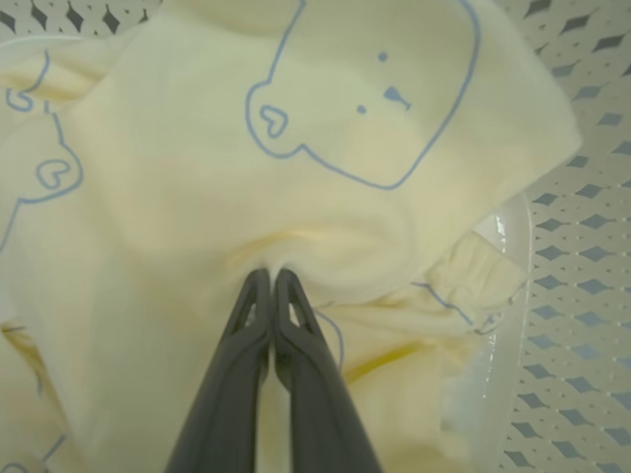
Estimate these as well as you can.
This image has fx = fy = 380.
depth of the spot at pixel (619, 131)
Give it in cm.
13.4
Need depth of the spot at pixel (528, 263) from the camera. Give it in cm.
18.0
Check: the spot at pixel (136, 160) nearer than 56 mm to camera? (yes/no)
no
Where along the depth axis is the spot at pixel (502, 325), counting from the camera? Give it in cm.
18.2
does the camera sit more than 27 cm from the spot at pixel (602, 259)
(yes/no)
no
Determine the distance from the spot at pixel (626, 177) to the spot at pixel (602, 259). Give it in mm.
33
